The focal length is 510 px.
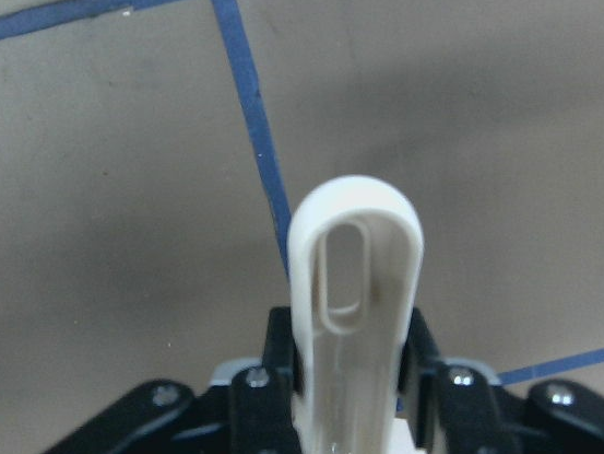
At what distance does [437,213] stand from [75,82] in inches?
6.93

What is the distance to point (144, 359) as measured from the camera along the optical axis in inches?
10.31

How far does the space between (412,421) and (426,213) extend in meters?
0.133

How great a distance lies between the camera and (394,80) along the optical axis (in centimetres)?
22.6

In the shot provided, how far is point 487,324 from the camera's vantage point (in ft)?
0.875

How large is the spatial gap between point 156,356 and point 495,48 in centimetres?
22.1

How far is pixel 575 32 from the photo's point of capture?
0.735 ft

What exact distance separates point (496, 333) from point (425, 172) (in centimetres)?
9.8

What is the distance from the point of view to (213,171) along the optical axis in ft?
0.767

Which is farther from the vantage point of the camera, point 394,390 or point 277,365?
point 394,390

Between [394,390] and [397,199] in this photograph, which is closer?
[397,199]

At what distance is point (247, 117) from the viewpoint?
227 millimetres

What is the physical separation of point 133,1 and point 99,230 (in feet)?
0.339

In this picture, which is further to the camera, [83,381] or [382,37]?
[83,381]

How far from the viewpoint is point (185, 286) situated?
9.85 inches

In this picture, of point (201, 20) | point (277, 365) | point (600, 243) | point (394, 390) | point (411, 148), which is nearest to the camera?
point (277, 365)

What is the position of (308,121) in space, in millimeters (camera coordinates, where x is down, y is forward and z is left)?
(-48, 229, -3)

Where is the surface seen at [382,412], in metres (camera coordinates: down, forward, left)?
(0.056, 0.154, -0.025)

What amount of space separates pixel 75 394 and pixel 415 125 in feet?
0.724

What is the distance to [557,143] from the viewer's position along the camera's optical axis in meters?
0.240

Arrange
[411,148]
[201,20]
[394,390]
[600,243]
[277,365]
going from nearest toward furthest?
[277,365] → [394,390] → [201,20] → [411,148] → [600,243]

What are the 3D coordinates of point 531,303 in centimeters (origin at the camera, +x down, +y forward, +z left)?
(4.0, 26.5, -12.1)

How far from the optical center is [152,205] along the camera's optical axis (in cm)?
23.8
